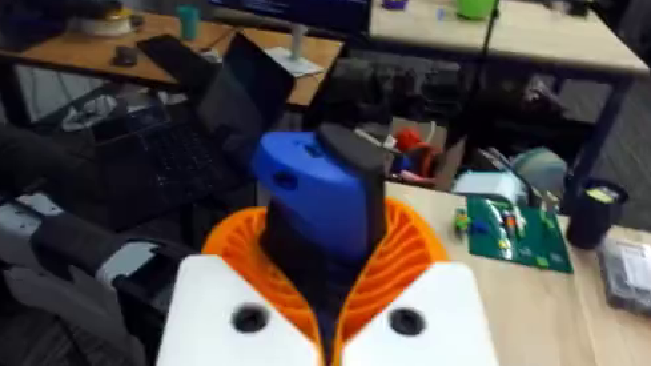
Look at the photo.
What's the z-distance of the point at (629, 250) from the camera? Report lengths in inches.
Looks like 33.2 in.
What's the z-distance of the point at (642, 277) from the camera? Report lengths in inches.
Looks like 30.9 in.
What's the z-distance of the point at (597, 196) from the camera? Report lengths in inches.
Looks like 33.2 in.
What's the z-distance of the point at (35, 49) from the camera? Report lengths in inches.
Looks like 60.8 in.
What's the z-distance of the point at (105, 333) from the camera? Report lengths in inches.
Looks like 18.7 in.
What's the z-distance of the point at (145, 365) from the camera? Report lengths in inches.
Looks like 17.6 in.
